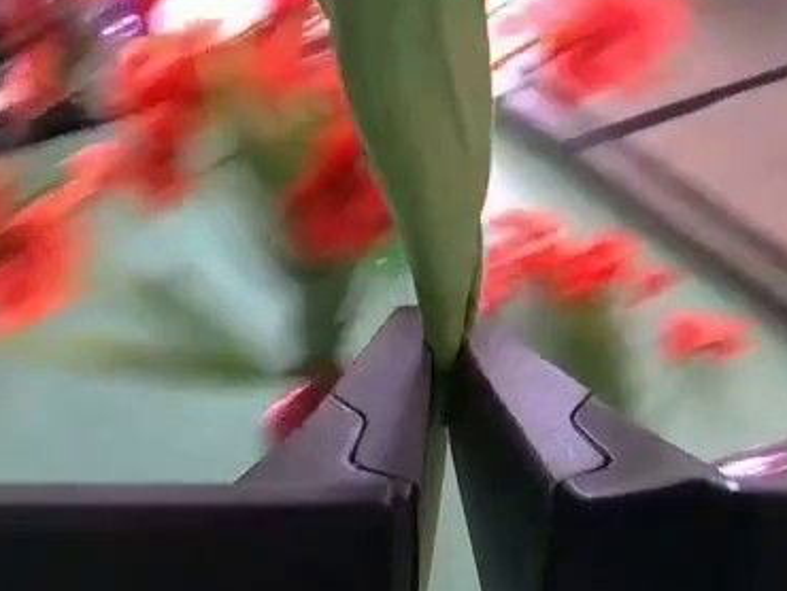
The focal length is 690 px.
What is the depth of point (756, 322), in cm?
47.8
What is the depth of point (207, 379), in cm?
44.6
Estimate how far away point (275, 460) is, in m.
0.063
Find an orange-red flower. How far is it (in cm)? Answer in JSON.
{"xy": [700, 336], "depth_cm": 45.0}
